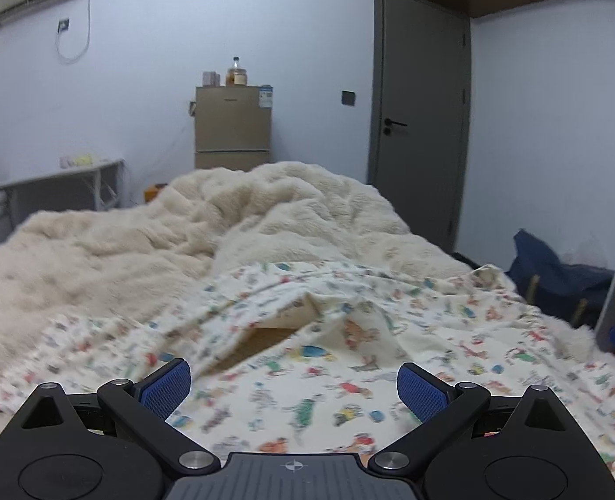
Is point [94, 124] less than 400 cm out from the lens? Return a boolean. true
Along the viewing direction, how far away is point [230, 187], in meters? 0.755 m.
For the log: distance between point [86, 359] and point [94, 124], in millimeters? approx 1845 mm
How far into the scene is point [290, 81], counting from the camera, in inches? The camera is 70.9 in from point [290, 81].
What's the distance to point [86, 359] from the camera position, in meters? I'd estimate 0.369 m.
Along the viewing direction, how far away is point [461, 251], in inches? Looks like 88.1 in.
